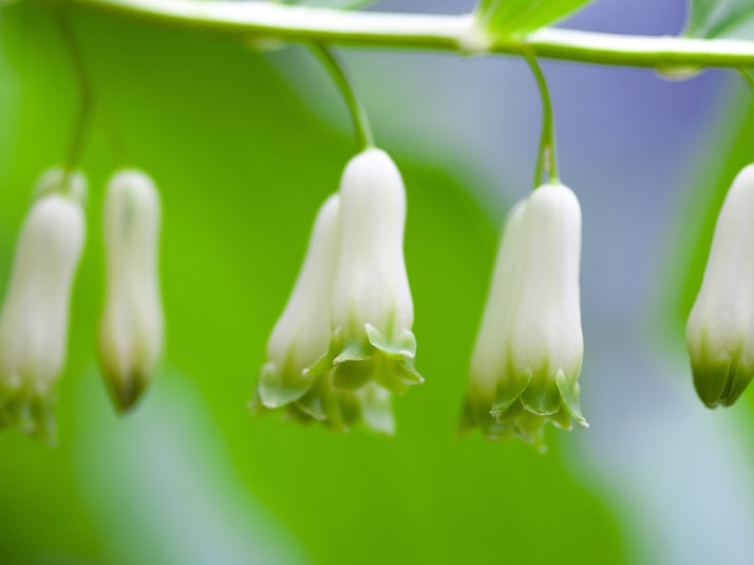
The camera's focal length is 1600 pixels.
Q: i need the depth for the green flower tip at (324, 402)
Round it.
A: 11 cm
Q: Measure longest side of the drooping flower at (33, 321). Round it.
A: 2 cm
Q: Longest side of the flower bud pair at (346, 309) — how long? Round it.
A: 2 cm
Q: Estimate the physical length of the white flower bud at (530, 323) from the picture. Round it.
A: 2 cm
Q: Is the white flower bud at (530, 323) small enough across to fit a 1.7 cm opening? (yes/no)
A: yes
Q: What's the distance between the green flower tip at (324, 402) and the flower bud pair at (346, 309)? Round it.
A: 1 cm
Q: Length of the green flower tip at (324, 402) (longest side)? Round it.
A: 1 cm
